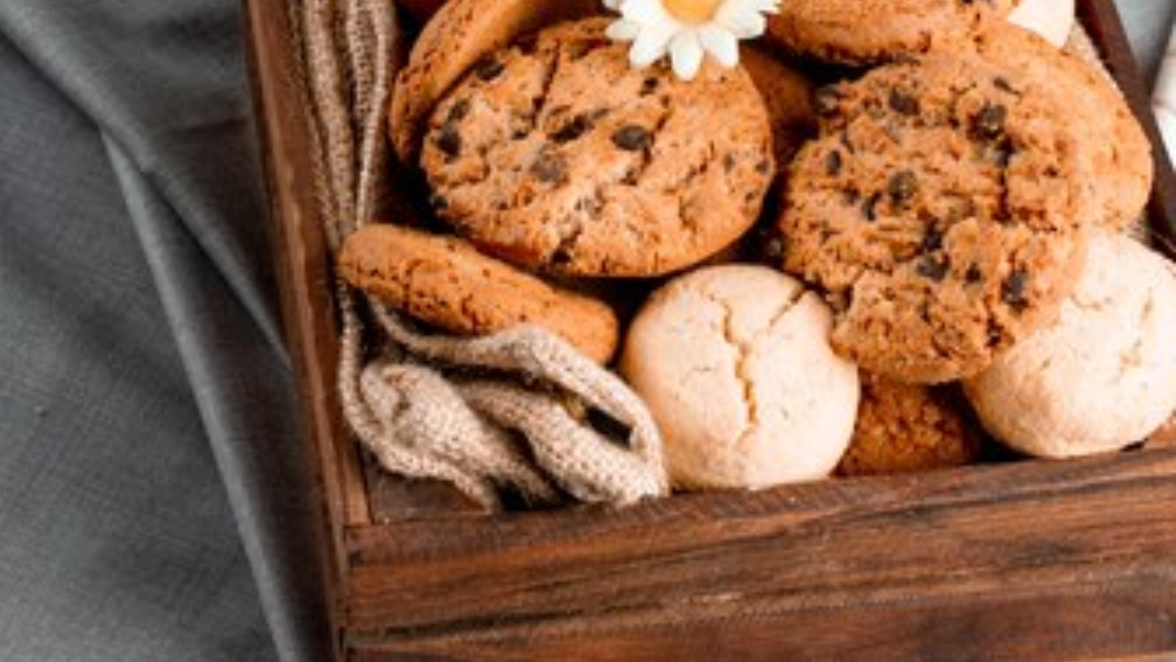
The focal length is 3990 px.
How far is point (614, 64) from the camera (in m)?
0.78
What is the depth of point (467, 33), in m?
0.80
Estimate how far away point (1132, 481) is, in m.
0.77
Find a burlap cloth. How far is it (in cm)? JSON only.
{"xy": [393, 362], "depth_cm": 77.5}
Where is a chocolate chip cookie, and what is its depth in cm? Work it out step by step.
Location: (596, 159)
Endpoints: (425, 148), (771, 169)
Span in pixels = sqrt((771 - 425)^2 + (169 - 148)^2) = 347 px
Physical span ≈ 6.7 cm
Distance = focal length * physical span / span in pixels = 3990 * 6.7 / 347 = 77.0 cm
